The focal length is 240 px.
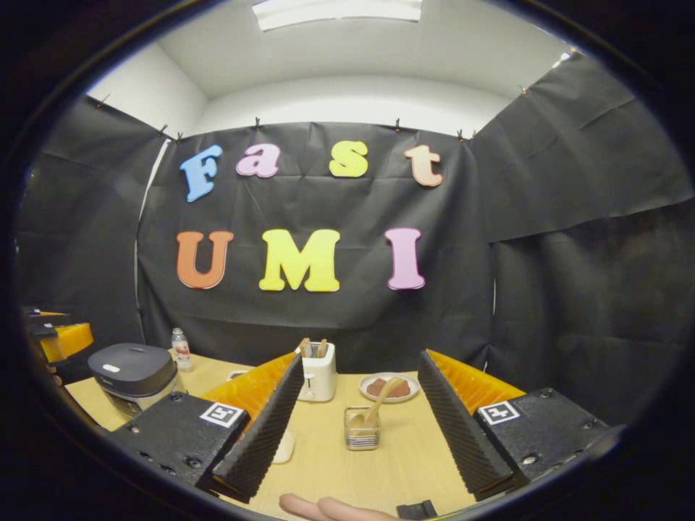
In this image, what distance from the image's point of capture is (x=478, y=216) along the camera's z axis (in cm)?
108.9

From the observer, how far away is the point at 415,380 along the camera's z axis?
70.0 centimetres

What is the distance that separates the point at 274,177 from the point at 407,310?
962mm

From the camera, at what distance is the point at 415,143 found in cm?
120.4

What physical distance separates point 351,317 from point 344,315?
0.030 metres

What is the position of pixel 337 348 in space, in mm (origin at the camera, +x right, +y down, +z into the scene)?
(-48, 435, 954)

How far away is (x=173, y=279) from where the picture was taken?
0.855 metres

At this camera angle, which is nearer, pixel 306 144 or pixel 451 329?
pixel 451 329

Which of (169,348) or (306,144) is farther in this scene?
(306,144)

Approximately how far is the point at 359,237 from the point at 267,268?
444 millimetres

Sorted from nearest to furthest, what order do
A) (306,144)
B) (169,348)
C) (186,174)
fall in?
(169,348)
(186,174)
(306,144)

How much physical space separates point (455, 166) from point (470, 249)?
56.9 centimetres

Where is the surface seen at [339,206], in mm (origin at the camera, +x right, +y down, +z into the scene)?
(-37, -292, 1086)

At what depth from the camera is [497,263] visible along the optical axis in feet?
3.222

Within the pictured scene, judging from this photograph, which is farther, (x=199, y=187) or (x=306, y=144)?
(x=306, y=144)

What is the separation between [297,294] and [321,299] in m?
0.108

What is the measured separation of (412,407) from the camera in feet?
1.792

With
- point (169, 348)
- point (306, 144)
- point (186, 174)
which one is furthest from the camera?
point (306, 144)

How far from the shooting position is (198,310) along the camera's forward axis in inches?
34.68

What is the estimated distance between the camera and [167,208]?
0.862 m

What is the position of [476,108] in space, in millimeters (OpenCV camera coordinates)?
(1059, -1466, 1323)

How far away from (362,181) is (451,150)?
2.165 ft

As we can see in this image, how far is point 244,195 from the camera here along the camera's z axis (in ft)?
3.298
